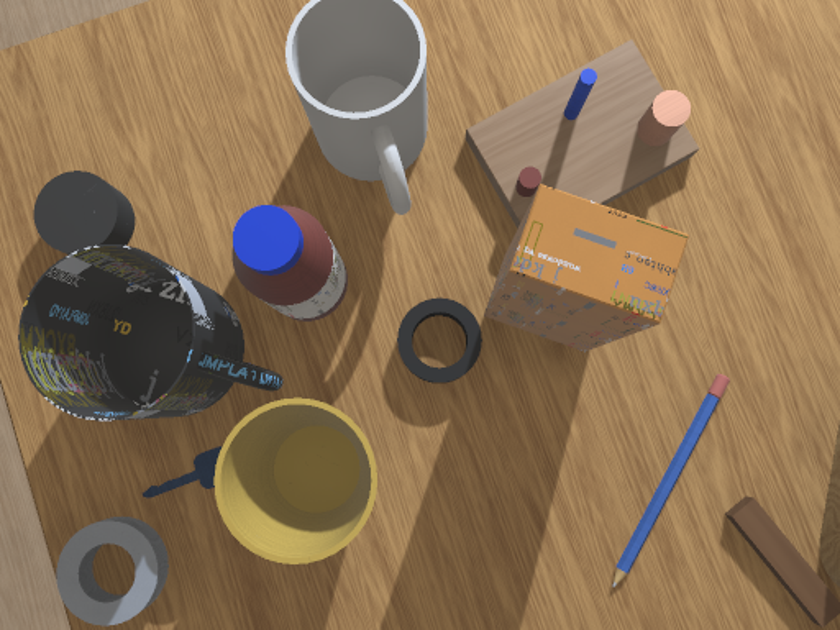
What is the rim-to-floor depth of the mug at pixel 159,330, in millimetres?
102 mm
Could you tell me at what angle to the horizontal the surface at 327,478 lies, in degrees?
0°
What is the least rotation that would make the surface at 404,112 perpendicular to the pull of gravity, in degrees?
90°
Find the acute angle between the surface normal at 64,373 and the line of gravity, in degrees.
90°
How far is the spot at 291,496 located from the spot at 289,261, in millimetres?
166 mm
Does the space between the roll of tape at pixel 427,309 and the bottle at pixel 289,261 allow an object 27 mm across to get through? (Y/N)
Y
